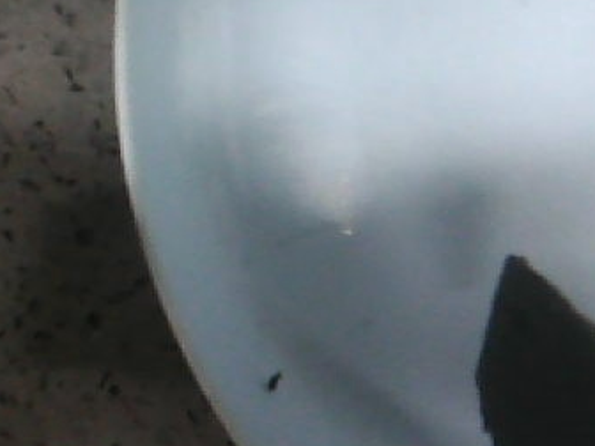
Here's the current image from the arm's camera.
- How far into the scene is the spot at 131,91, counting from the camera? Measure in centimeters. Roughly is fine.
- About 12 centimeters
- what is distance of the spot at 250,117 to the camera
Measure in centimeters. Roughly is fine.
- About 13 centimeters
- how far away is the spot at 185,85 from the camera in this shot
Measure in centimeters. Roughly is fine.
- About 13 centimeters
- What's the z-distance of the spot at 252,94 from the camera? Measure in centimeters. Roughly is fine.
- About 13 centimeters
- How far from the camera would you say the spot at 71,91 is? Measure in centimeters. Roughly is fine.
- About 13 centimeters
